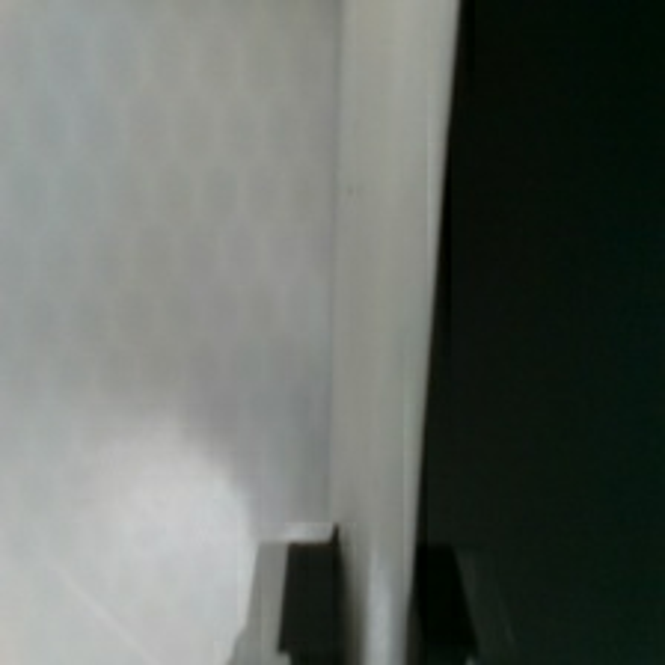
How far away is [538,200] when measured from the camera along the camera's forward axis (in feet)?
0.319

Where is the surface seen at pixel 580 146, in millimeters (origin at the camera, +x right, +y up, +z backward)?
(50, 21, -97)

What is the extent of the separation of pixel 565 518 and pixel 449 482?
1.17 inches

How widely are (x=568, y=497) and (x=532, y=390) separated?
2.3cm

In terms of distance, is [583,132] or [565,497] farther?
[565,497]

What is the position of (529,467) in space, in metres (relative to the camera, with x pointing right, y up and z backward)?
(0.047, -0.019, -0.115)

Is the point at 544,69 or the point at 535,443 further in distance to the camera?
the point at 535,443

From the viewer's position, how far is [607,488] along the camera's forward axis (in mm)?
121

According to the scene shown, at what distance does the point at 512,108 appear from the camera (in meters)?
0.093

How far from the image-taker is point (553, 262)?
0.333ft

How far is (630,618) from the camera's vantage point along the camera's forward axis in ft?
0.446

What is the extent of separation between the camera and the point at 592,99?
0.095m

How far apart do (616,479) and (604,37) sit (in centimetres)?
6.4

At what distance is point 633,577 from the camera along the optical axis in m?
0.132

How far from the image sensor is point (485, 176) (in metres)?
0.097

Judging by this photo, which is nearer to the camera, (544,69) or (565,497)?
(544,69)

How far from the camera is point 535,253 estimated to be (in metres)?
0.100

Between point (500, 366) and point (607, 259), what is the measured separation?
0.027 m

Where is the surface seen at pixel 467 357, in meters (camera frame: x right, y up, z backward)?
(0.029, -0.004, -0.105)
